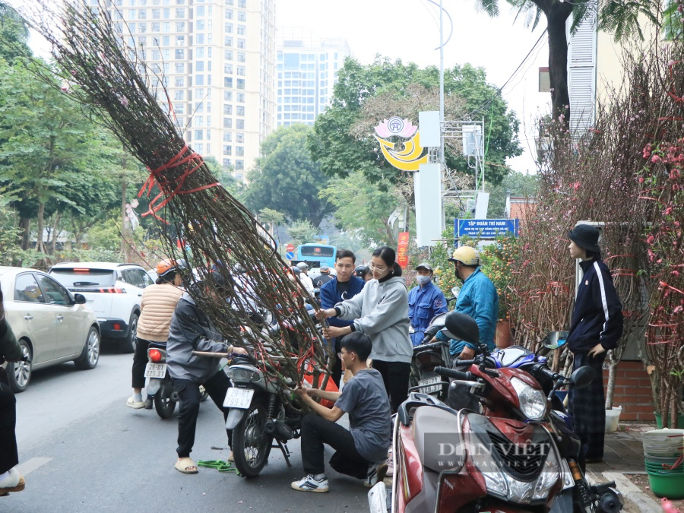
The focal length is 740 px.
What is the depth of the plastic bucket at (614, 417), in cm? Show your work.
Edge pixels: (614, 406), (613, 432)
True size ≈ 23.2 cm
Apparent size = √((614 - 613)² + (432 - 406)²) = 26 px
Depth = focal length × true size / apparent size = 740 × 23.2 / 26 = 660.3 cm
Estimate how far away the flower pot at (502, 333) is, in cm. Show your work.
Edge pixels: (501, 319), (504, 348)
True size ≈ 39.5 cm
Apparent size = √((504 - 501)² + (348 - 319)²) = 29 px
Depth = focal length × true size / apparent size = 740 × 39.5 / 29 = 1007.9 cm
